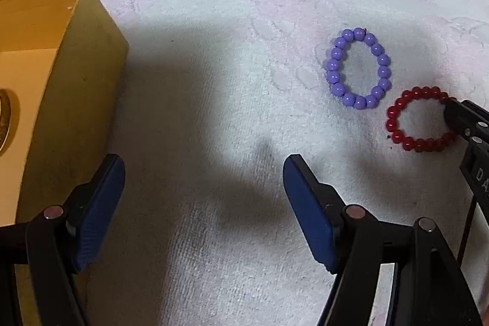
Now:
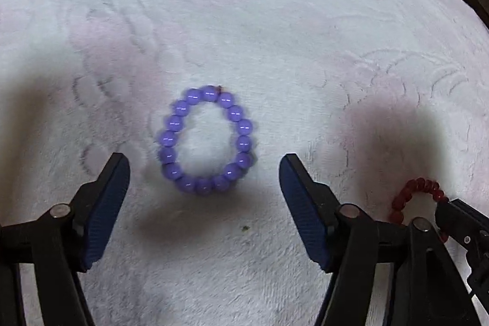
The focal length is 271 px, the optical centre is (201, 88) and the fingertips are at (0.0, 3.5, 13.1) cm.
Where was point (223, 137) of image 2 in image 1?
[369, 66]
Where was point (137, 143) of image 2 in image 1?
[310, 68]
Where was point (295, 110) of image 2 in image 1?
[414, 51]
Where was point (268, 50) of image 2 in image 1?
[390, 7]
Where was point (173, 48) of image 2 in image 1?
[325, 0]
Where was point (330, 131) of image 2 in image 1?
[438, 69]
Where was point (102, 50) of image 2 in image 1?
out of view
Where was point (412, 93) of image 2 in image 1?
[488, 50]
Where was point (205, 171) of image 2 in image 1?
[360, 90]
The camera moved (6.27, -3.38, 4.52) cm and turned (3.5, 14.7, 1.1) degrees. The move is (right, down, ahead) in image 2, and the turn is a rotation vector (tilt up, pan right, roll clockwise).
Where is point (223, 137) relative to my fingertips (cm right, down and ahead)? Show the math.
Match in image 1: (369, 66)
Lens distortion: too large to triangulate
Depth by eye ≈ 14.7 cm
Right of the camera = (x - centre x) * depth / focal length = (223 - 201) * 14.7 / 271 = 1.2 cm
Down from the camera = (y - centre y) * depth / focal length = (137 - 88) * 14.7 / 271 = 2.7 cm
Offset = (right, down, depth) - fingertips = (1.2, 2.7, 14.7) - (0.0, 3.5, 13.1) = (1.2, -0.8, 1.6) cm
Is that point where the fingertips would close? no
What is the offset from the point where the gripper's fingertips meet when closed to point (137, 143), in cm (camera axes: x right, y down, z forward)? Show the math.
Match in image 1: (310, 68)
Lens distortion: too large to triangulate
Depth by eye ≈ 13.9 cm
Right of the camera = (x - centre x) * depth / focal length = (137 - 201) * 13.9 / 271 = -3.3 cm
Down from the camera = (y - centre y) * depth / focal length = (143 - 88) * 13.9 / 271 = 2.8 cm
Offset = (right, down, depth) - fingertips = (-3.3, 2.8, 13.9) - (0.0, 3.5, 13.1) = (-3.3, -0.7, 0.8) cm
Is that point where the fingertips would close? maybe
